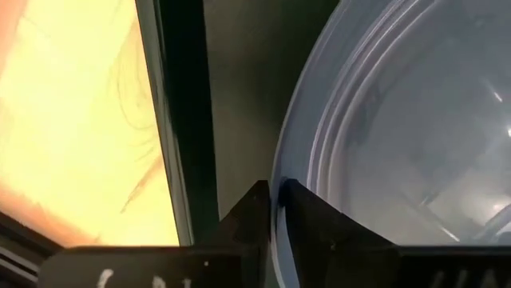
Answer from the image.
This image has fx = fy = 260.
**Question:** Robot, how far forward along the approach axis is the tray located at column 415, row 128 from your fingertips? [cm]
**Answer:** 3.0 centimetres

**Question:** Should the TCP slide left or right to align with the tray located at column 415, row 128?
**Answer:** right

